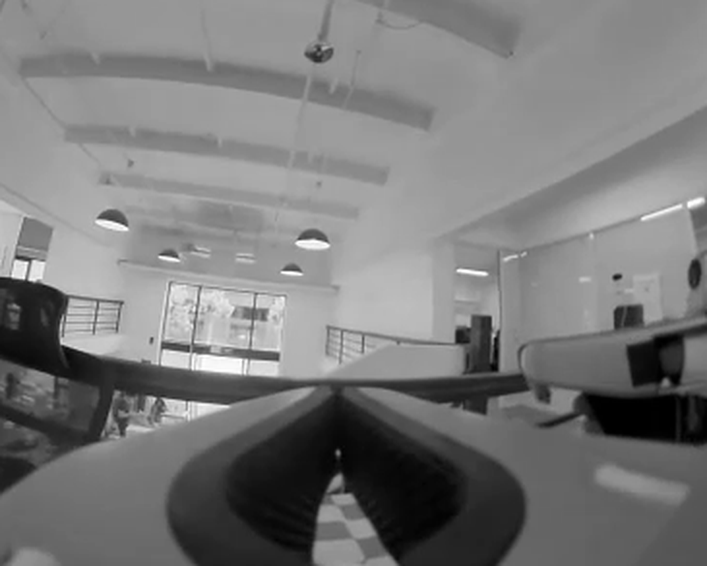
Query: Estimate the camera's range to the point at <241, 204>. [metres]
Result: 5.21
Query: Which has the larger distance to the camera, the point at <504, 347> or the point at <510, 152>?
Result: point at <504, 347>
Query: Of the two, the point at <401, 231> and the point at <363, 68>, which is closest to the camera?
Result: point at <363, 68>
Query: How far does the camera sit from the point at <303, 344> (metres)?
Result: 6.05
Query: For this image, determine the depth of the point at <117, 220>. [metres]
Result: 3.30
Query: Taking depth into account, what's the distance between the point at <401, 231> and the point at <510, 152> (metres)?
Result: 2.10
